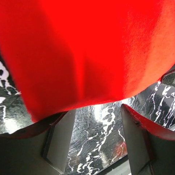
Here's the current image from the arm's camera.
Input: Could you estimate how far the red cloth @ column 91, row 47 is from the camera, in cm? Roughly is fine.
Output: About 11 cm.
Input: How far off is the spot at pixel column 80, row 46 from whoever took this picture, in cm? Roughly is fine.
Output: About 11 cm.
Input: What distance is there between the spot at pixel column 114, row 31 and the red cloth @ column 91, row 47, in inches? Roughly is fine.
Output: About 1 in.
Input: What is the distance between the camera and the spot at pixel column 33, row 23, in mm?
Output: About 91 mm.
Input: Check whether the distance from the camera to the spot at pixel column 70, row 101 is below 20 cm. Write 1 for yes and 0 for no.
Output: 1
